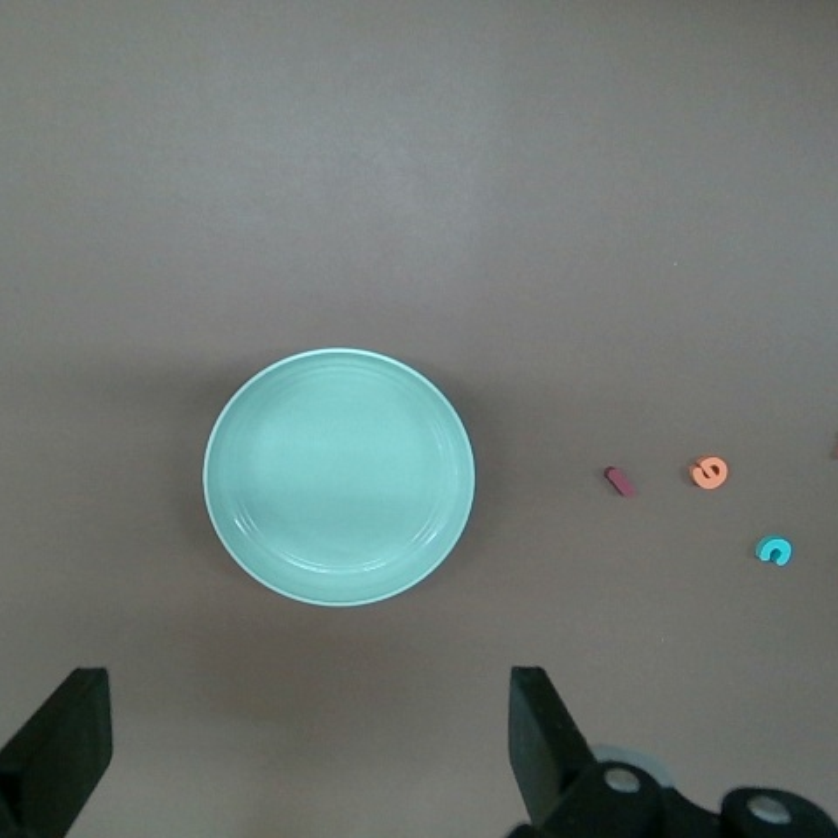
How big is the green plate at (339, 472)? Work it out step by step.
True size ≈ 19.7 cm
Opposite edges: (203, 477), (473, 477)
Size in pixels = 473 - 203 = 270 px
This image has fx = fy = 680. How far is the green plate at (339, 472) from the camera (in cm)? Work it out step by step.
Distance = focal length · true size / size in pixels = 680 · 19.7 / 270 = 49.6 cm
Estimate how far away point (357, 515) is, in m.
0.524
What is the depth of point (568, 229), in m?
0.480
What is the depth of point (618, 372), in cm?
50.5
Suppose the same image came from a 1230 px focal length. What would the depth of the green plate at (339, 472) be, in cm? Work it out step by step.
Distance = focal length · true size / size in pixels = 1230 · 19.7 / 270 = 89.7 cm
